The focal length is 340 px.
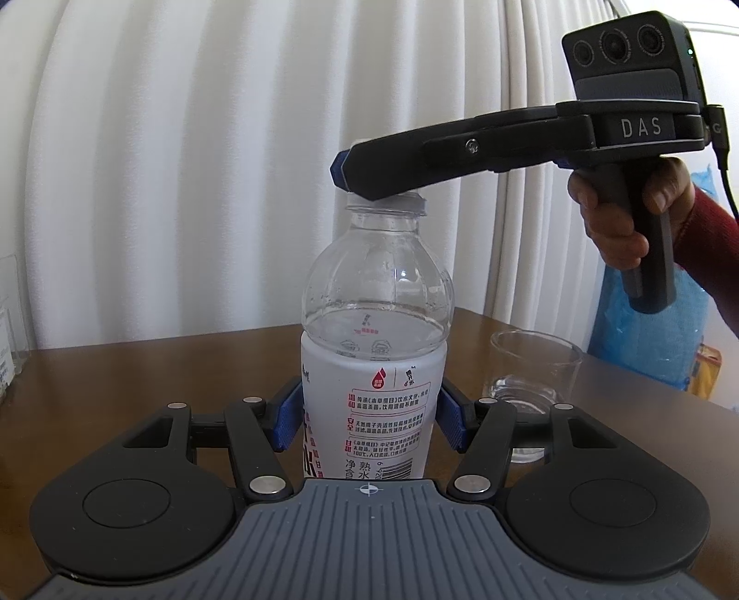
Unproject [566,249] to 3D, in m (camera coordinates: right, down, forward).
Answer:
(0.595, -0.178, 0.933)

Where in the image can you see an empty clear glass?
[534,374]

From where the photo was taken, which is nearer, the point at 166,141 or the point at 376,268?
the point at 376,268

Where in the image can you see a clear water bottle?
(375, 323)

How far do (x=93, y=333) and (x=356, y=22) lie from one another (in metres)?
0.639

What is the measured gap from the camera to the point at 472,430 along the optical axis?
0.101 metres

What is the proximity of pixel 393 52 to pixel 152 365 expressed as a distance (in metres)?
0.609

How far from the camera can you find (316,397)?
12.1 centimetres

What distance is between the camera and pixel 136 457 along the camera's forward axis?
6.2 centimetres

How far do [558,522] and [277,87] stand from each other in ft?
1.812

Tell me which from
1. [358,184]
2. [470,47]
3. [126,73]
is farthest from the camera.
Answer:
[470,47]

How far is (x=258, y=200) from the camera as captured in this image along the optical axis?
46.4cm

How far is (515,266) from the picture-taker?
0.738m

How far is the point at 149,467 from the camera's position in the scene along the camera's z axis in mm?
59

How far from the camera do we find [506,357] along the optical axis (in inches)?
8.70

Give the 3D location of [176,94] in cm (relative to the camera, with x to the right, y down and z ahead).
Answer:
(-26.0, -28.4, 34.6)

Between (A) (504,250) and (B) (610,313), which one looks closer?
(A) (504,250)

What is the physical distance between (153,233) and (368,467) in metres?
0.412

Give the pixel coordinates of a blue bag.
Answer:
[647,333]

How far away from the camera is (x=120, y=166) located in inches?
12.79
